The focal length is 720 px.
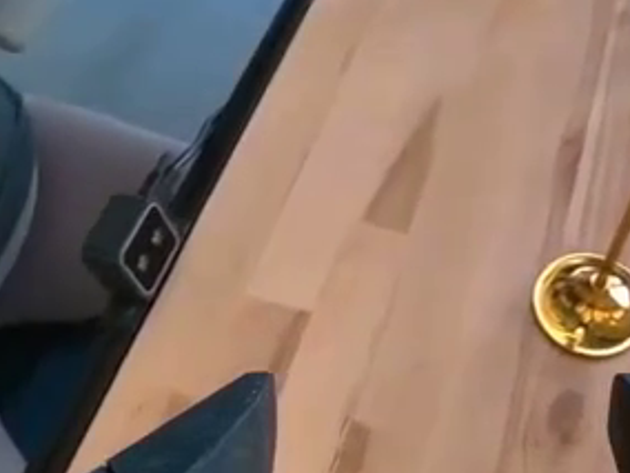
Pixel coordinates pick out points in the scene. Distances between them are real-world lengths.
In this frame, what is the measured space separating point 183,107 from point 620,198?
1310mm

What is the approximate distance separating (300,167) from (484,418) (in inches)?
8.17

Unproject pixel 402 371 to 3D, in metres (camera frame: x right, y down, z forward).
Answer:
(0.051, 0.077, 0.402)

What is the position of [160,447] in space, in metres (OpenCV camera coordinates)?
(-0.016, 0.023, 0.078)

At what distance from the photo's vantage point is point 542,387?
1.267ft

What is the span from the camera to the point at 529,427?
37.5 centimetres

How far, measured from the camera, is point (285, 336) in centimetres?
42.4

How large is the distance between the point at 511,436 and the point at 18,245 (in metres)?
0.422

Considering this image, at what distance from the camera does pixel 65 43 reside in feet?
5.906

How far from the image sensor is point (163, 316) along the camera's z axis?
440mm

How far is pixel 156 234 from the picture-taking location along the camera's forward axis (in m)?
0.429

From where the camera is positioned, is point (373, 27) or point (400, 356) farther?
point (373, 27)

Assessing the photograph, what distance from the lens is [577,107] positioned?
0.490 m

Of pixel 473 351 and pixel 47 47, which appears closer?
pixel 473 351

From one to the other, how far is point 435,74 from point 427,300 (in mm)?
184

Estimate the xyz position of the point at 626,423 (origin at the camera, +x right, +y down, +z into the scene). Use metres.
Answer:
(0.043, 0.026, 0.095)

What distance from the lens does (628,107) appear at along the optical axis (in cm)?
48.5

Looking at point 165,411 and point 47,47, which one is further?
point 47,47

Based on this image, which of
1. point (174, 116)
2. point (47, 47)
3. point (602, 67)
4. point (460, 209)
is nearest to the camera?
point (460, 209)

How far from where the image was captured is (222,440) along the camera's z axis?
80 mm

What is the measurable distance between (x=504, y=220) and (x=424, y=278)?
0.066 meters

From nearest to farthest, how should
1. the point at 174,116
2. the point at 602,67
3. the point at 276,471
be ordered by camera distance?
the point at 276,471 → the point at 602,67 → the point at 174,116

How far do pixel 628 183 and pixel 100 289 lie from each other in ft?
1.108
